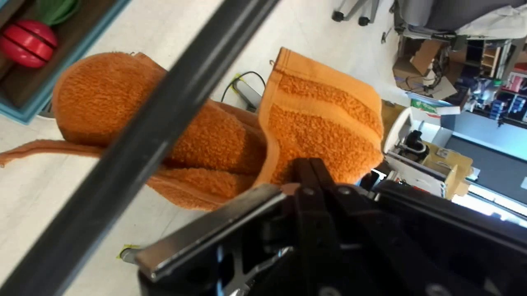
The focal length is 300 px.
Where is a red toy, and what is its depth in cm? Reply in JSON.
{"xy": [29, 42], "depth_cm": 38.2}
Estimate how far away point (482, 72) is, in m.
3.378
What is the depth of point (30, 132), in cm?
105.1
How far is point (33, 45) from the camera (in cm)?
38.6
